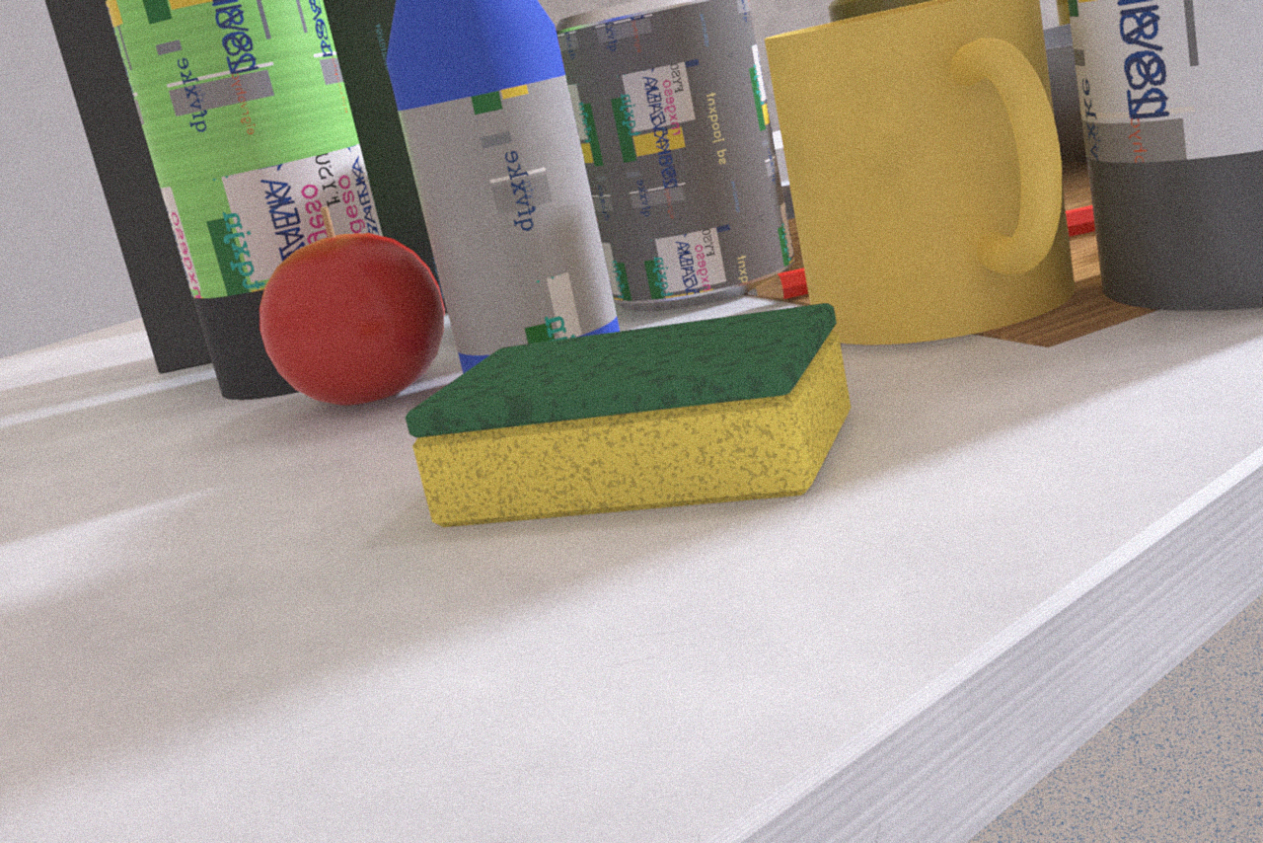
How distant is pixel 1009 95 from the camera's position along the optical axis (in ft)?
1.133

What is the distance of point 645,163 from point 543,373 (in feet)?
0.623

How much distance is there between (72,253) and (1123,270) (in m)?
3.637

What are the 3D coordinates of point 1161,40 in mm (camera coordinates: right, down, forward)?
(133, -96, 349)

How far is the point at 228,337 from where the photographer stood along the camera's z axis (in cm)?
51.7

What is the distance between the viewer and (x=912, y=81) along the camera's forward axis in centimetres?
37.3

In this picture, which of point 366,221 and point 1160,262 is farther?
point 366,221

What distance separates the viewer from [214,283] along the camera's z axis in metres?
0.511

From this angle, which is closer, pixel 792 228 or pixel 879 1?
pixel 879 1

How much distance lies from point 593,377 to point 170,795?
0.132m

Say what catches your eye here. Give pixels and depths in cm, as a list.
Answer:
- sponge (635,420): 29.9 cm
- mug (925,169): 37.9 cm

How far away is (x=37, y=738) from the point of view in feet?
0.835

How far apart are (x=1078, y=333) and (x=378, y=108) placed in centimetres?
34.0

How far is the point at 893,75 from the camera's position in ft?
1.224

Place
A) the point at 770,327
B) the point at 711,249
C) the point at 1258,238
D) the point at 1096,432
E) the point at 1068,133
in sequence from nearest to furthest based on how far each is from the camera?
1. the point at 1096,432
2. the point at 770,327
3. the point at 1258,238
4. the point at 711,249
5. the point at 1068,133

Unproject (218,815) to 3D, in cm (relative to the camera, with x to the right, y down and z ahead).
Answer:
(-6.3, 6.0, 21.2)

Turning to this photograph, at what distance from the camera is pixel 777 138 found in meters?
1.111

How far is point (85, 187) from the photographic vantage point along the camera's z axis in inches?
143.41
